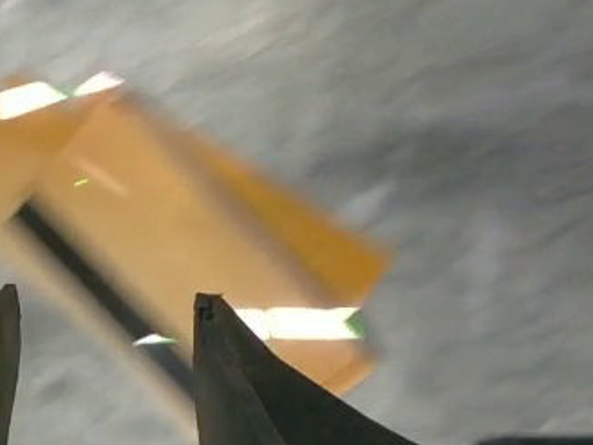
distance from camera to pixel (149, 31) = 0.184 m
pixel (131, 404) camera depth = 0.219 m
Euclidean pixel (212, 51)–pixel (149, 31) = 0.017 m
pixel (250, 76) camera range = 0.181 m
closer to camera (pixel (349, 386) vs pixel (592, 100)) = pixel (592, 100)
